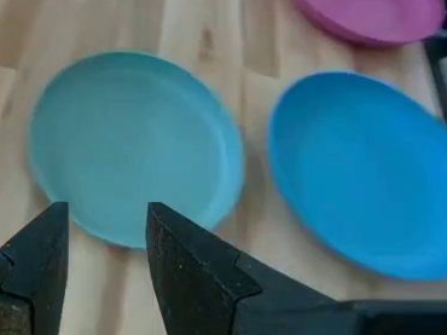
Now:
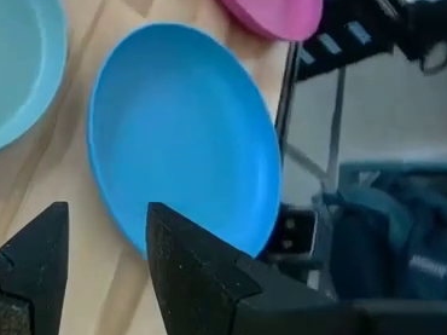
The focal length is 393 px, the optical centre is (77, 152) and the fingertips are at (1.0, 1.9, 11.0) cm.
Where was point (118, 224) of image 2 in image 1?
[338, 252]
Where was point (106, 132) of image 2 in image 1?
[292, 179]
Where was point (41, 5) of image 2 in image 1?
[203, 104]
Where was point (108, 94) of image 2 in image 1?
[284, 149]
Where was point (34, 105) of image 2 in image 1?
[230, 179]
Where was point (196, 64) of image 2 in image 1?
[342, 98]
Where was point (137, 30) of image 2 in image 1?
[285, 94]
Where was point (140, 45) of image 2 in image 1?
[294, 102]
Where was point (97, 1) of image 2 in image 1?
[237, 82]
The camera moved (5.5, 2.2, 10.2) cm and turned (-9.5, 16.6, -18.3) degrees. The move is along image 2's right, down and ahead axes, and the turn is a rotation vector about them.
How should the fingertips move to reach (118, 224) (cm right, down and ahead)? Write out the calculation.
Match in image 1: (338, 252)
Lens distortion: small
Corrected for the turn = (338, 252) rotated by (9.5, -16.6, 18.3) degrees = (166, 226)
Disparity in x = 166 - 118 = 48 px
Pixels from centre = 166 - 77 = 89 px
Depth = (focal length * move right - pixels from centre * move ahead) / disparity = (393 * 5.5 - 89 * 10.2) / 48 = (2161.5 - 907.8) / 48 = 1253.7 / 48 = 26.1 cm
Right of the camera = (x - centre x) * depth / focal length = (118 - 77) * 26.1 / 393 = 2.7 cm
Down from the camera = (y - centre y) * depth / focal length = (224 - 152) * 26.1 / 393 = 4.8 cm
From the fingertips = (right, down, depth) - fingertips = (2.7, 4.8, 26.1) - (1.0, 1.9, 11.0) = (1.7, 2.9, 15.1) cm
Would the fingertips close on that exact spot? no
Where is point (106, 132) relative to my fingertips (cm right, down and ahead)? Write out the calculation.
Match in image 1: (292, 179)
Lens distortion: small
Corrected for the turn = (292, 179) rotated by (9.5, -16.6, 18.3) degrees = (154, 157)
Disparity in x = 154 - 106 = 48 px
Pixels from centre = 154 - 77 = 77 px
Depth = (focal length * move right - pixels from centre * move ahead) / disparity = (393 * 5.5 - 77 * 10.2) / 48 = (2161.5 - 785.4) / 48 = 1376.1 / 48 = 28.7 cm
Right of the camera = (x - centre x) * depth / focal length = (106 - 77) * 28.7 / 393 = 2.1 cm
Down from the camera = (y - centre y) * depth / focal length = (132 - 152) * 28.7 / 393 = -1.5 cm
From the fingertips = (right, down, depth) - fingertips = (2.1, -1.5, 28.7) - (1.0, 1.9, 11.0) = (1.1, -3.4, 17.7) cm
Would the fingertips close on that exact spot? no
